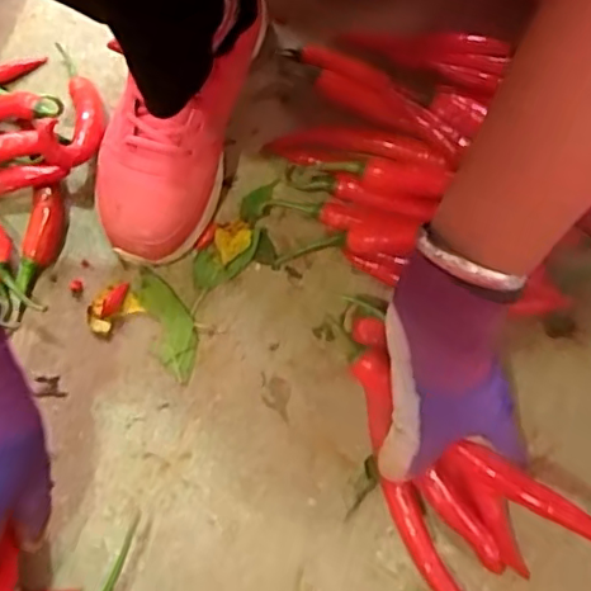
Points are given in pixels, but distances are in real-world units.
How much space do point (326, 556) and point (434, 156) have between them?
0.260 m

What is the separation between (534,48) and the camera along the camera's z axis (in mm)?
293

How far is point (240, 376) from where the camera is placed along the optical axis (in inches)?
18.93

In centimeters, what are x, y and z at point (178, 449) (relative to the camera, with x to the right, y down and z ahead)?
(-7.5, 9.0, 46.7)

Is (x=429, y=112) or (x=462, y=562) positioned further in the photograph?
(x=429, y=112)

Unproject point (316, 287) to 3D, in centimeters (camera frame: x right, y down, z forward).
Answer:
(1.3, -1.1, 49.9)

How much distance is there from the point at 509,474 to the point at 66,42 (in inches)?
17.97

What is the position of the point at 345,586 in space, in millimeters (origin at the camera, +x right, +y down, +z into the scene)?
(26, 156, 447)

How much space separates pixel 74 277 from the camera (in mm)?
499

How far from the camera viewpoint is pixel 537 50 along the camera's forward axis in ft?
0.954

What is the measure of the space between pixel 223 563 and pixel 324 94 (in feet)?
1.062

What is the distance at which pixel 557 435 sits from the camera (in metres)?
0.471

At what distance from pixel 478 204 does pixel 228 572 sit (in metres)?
0.264

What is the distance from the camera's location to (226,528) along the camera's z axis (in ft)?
1.493

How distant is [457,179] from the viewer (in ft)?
1.099

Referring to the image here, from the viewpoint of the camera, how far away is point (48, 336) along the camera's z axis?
0.485m

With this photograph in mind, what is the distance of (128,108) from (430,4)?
11.44 inches

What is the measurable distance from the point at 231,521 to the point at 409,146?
0.267m

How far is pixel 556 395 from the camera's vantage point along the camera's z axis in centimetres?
47.7
